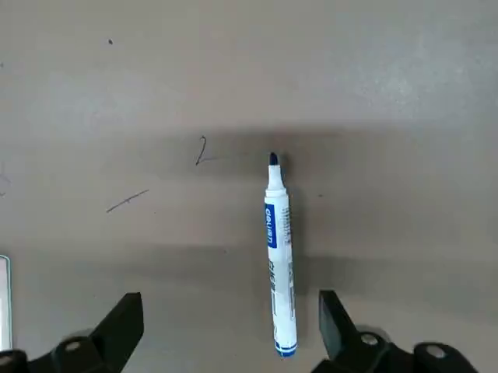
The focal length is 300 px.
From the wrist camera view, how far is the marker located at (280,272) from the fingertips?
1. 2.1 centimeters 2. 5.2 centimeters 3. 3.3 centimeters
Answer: 3. 3.3 centimeters
